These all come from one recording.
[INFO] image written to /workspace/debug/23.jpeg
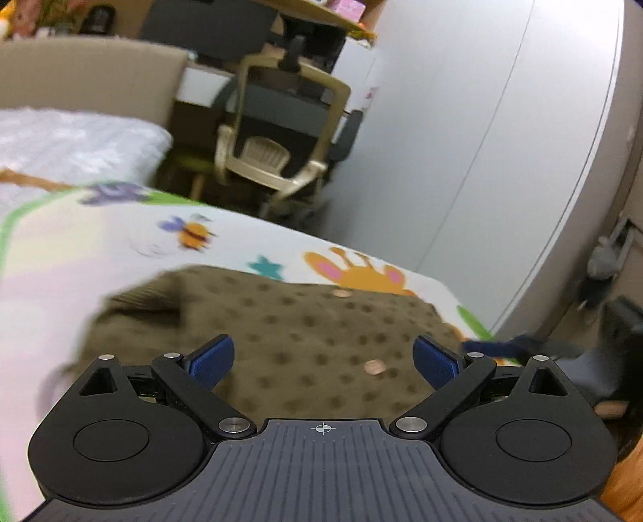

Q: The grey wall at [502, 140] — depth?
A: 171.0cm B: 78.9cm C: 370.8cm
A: B
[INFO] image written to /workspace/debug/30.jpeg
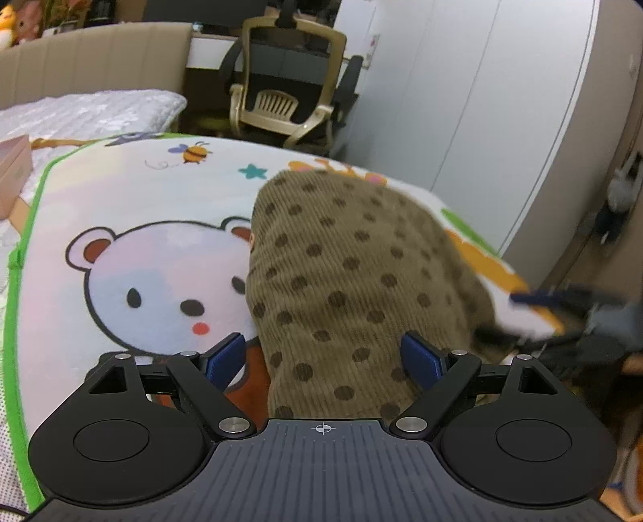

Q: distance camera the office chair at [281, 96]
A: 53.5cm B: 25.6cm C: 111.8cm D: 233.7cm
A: C
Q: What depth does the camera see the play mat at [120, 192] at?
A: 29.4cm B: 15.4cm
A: A
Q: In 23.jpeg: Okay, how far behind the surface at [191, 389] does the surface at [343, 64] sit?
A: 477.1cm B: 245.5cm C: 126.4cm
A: C
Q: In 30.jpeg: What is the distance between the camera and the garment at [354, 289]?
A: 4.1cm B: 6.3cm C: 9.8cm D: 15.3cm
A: D
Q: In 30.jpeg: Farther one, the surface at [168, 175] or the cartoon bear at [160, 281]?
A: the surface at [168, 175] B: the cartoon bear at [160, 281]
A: A
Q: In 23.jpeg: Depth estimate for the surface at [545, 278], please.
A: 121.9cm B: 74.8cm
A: B
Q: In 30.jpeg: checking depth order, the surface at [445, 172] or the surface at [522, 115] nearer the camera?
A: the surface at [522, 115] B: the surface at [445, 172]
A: A
